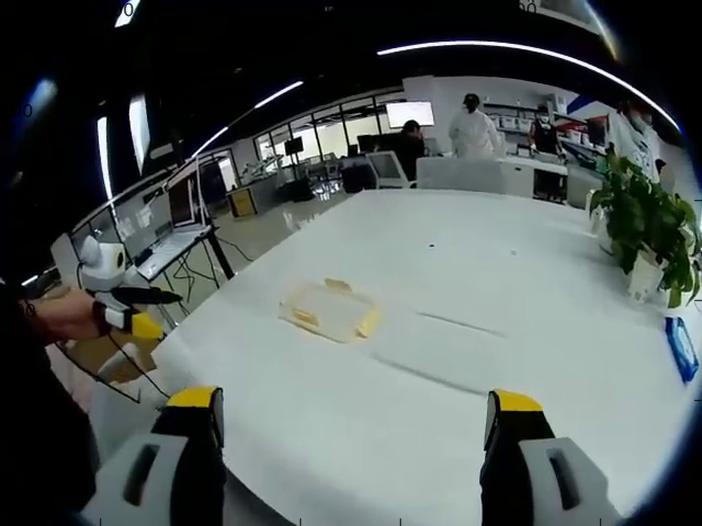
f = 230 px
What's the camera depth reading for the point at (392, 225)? Around 0.71 m.
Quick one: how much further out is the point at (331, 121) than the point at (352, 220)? Around 3.65 m.
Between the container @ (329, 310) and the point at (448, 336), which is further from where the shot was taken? The container @ (329, 310).
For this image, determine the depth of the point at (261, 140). Around 4.88 m.
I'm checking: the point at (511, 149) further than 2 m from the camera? Yes.
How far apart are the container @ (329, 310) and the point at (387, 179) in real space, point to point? Around 2.02 m.
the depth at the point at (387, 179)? Around 2.10 m.
